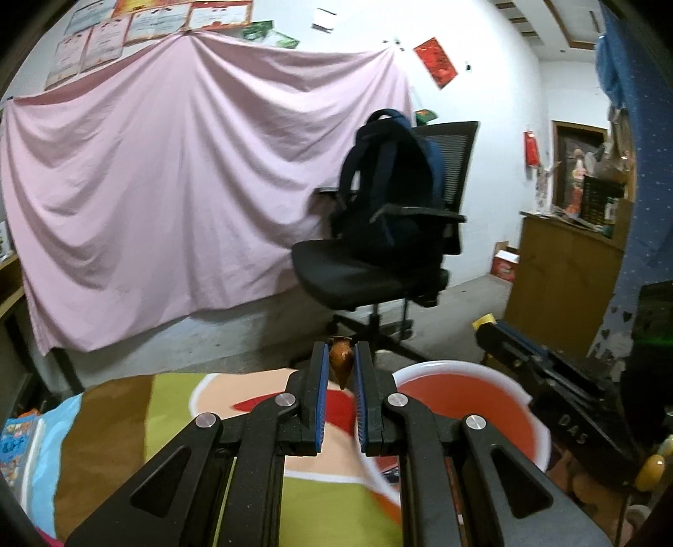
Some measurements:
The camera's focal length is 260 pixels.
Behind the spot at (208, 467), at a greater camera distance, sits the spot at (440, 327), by 1.30 m.
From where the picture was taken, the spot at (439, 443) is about 0.06 m away.
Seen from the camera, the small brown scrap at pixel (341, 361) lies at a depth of 0.12 m.
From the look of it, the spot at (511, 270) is 1.91 m from the camera.
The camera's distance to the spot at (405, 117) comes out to 0.57 m.
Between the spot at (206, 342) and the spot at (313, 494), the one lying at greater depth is the spot at (206, 342).
